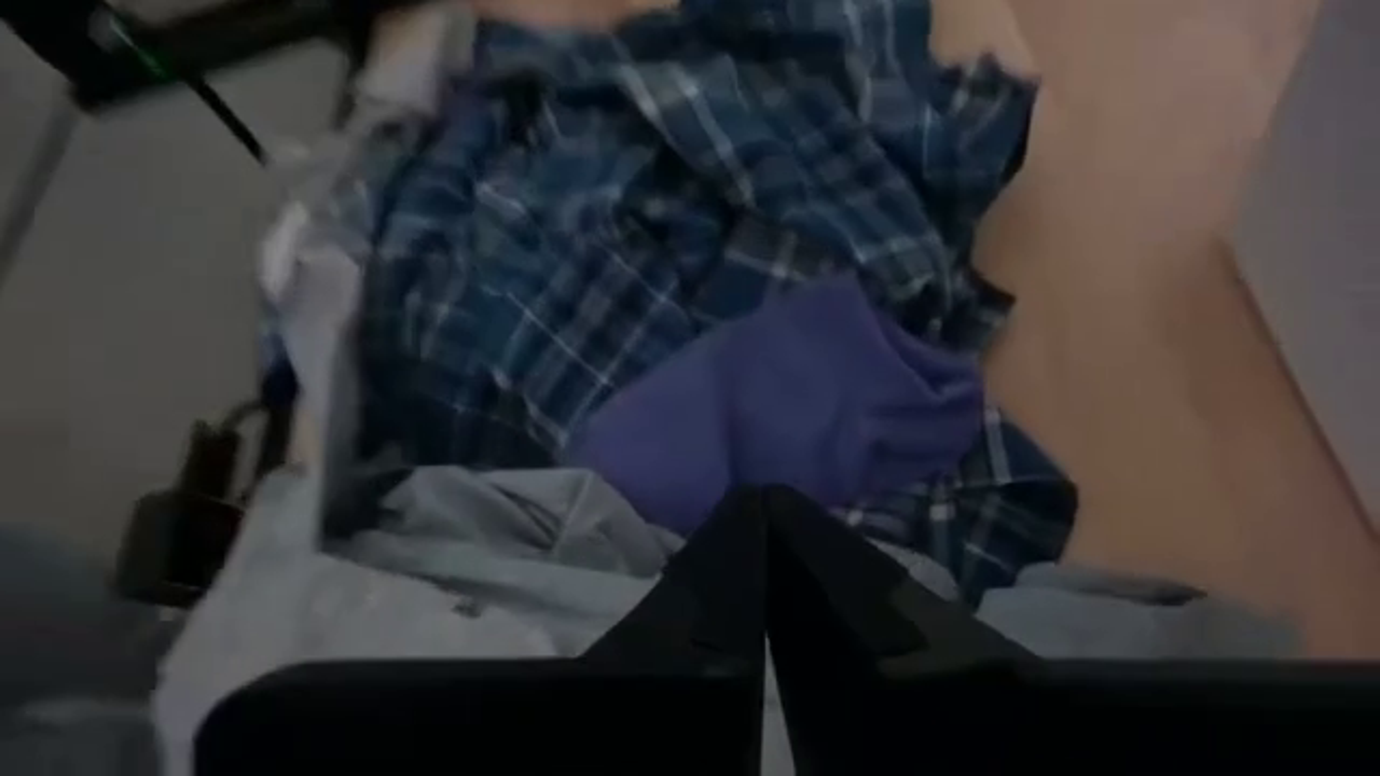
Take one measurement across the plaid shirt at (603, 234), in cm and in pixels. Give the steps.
Actual span ~ 26.9 cm
Endpoints: (362, 260), (994, 194)
Span in the image = sqrt((994 - 362)**2 + (260 - 194)**2) = 635 px
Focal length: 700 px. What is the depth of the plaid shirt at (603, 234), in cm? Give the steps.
Distance from the camera = focal length * actual span / span in the image = 700 * 26.9 / 635 = 29.7 cm
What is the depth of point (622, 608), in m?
0.203
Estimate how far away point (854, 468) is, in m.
0.259
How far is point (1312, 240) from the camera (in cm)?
23.4
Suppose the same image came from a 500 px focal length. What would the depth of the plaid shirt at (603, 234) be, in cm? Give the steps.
Distance from the camera = focal length * actual span / span in the image = 500 * 26.9 / 635 = 21.2 cm
